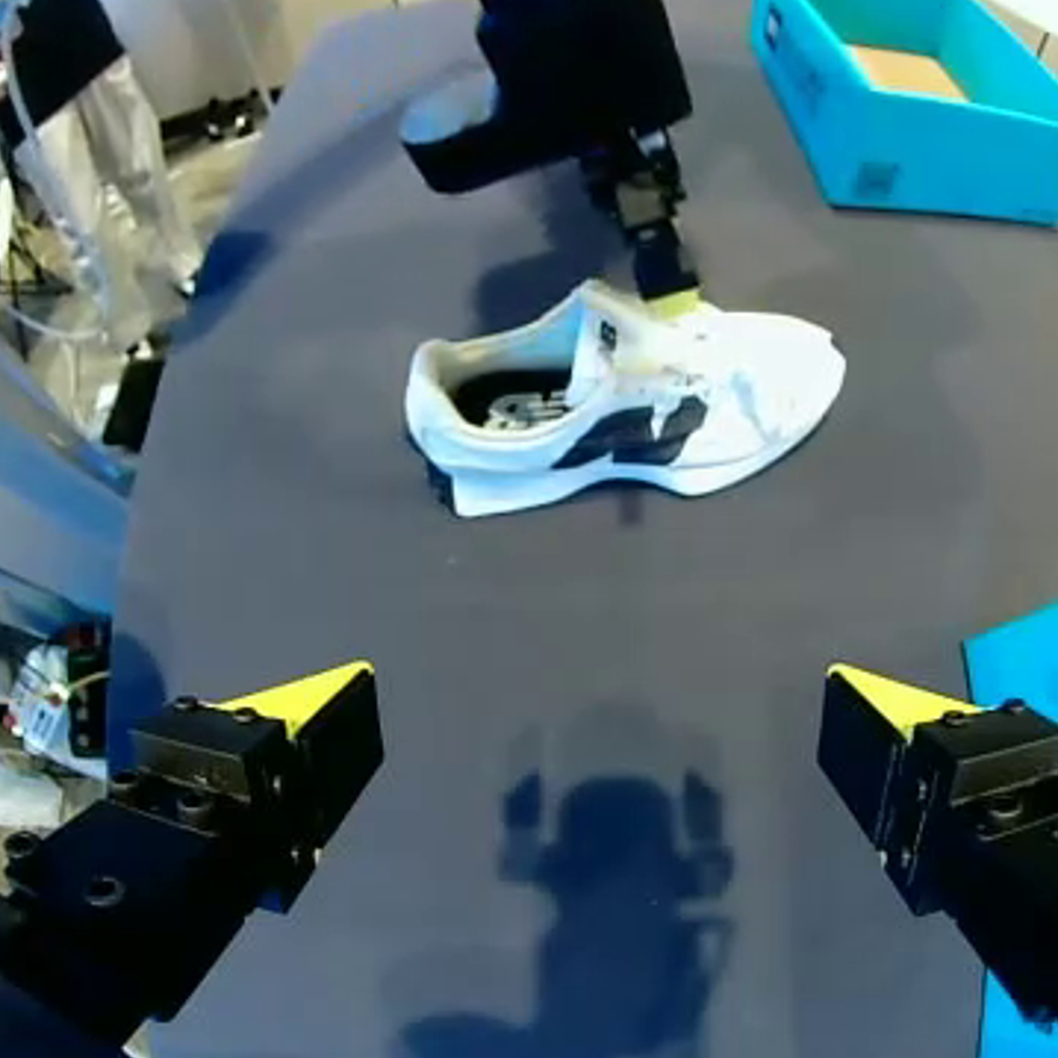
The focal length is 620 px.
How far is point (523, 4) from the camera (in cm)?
16.5
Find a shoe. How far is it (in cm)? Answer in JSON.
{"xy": [623, 405], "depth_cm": 34.7}
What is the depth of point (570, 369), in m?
0.407
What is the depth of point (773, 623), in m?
0.378
